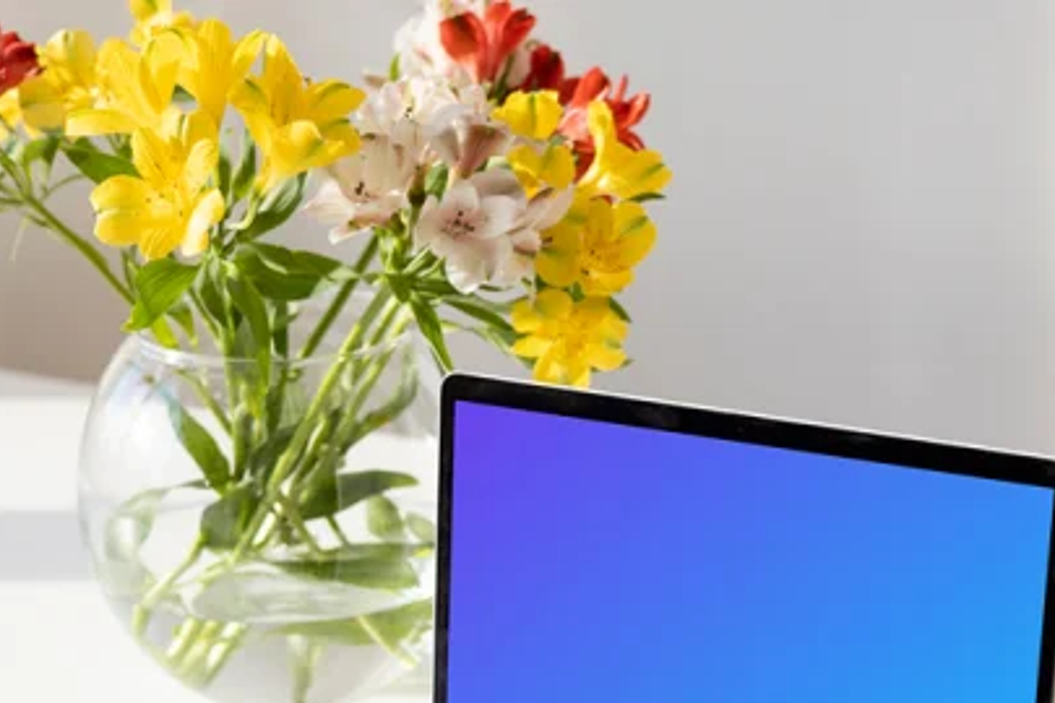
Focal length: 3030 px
How far is the glass vase seen at <269, 511> from me, looking through this camera?
Answer:
roughly 1.55 meters
Work out how far the green stem seen at <311, 420> is from the camera's viewpoint.
Answer:
roughly 1.54 meters
Give me the range from the camera to the yellow flower seen at <295, 118>.
Answer:
roughly 1.45 meters
Please report the distance between the lens and the white flower seen at <472, 227>.
Answer:
roughly 1.45 meters
Give me the depth of the red flower seen at <618, 105>.
Answer:
roughly 1.51 meters
i need the depth for the spot at pixel <1051, 592>
Answer:
roughly 1.33 meters
